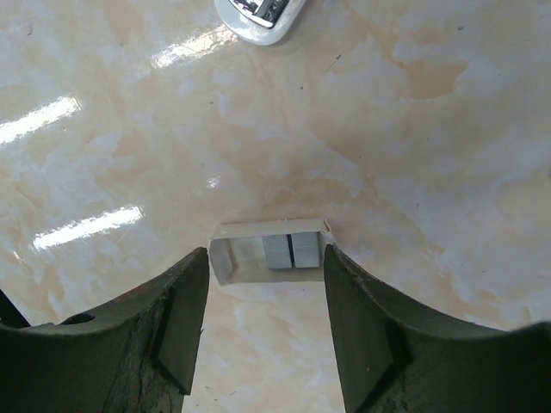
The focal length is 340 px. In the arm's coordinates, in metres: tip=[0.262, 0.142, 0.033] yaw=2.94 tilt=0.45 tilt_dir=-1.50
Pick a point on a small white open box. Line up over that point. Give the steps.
Small white open box: pixel (232, 262)
Spot straight below the gripper: (271, 239)
Error right in the image ≈ -0.021 m
Error up in the image ≈ -0.020 m
Image right, in the arm's axes = (cos(yaw), sin(yaw)) = (cos(2.94), sin(2.94)) = (-0.980, 0.200)
Image up, in the arm's axes = (-sin(yaw), cos(yaw)) = (-0.200, -0.980)
Move = error right × image right + error up × image up = -0.021 × (-0.980, 0.200) + (-0.020) × (-0.200, -0.980) = (0.025, 0.015) m
Goal = tip + move = (0.262, 0.142) + (0.025, 0.015) = (0.287, 0.157) m
Length of the move = √(0.025² + 0.015²) = 0.029 m
Lined up to begin with (within 0.02 m)? 0.029 ≥ 0.02, so no
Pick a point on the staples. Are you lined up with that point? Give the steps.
Staples: pixel (291, 249)
Spot straight below the gripper: (271, 239)
Error right in the image ≈ 0.010 m
Error up in the image ≈ -0.007 m
Image right, in the arm's axes = (cos(yaw), sin(yaw)) = (cos(2.94), sin(2.94)) = (-0.980, 0.200)
Image up, in the arm's axes = (-sin(yaw), cos(yaw)) = (-0.200, -0.980)
Move = error right × image right + error up × image up = 0.010 × (-0.980, 0.200) + (-0.007) × (-0.200, -0.980) = (-0.008, 0.009) m
Goal = tip + move = (0.262, 0.142) + (-0.008, 0.009) = (0.254, 0.151) m
Length of the move = √((-0.008)² + 0.009²) = 0.012 m
Lined up (within 0.02 m)? 0.012 < 0.02, so yes
